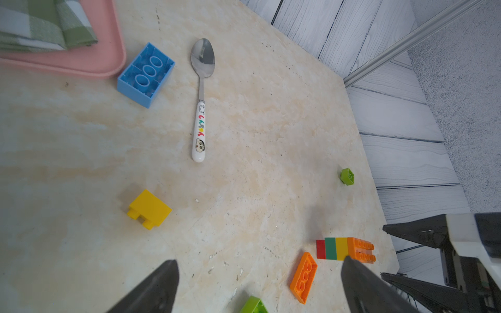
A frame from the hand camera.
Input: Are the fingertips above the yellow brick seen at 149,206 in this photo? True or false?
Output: False.
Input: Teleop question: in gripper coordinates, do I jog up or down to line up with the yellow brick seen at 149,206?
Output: It's down in the gripper's frame.
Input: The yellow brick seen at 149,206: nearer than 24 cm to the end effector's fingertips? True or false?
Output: true
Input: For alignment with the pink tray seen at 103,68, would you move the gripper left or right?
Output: It's left for the pink tray seen at 103,68.
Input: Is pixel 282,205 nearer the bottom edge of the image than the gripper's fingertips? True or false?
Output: False.
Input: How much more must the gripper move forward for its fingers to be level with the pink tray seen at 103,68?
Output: Around 14.4 cm forward.
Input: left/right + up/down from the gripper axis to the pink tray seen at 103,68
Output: Shift 16.0 cm left and 9.1 cm up.
